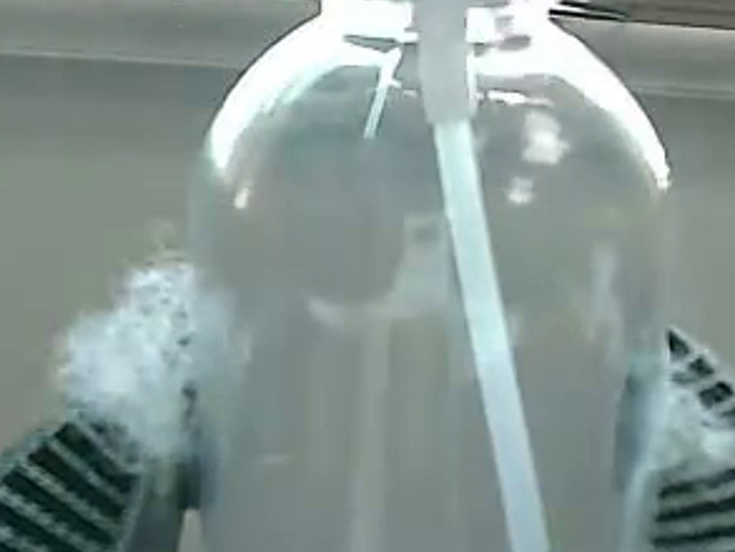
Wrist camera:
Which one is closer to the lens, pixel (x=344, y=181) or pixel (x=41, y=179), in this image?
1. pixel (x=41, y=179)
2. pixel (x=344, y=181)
2. pixel (x=344, y=181)
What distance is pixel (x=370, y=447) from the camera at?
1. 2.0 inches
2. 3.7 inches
2. 3.7 inches
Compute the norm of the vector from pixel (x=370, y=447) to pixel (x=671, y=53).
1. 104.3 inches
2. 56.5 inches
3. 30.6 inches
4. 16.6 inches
4. 16.6 inches
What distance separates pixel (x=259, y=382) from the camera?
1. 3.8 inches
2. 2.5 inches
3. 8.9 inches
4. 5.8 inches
1. 3.8 inches
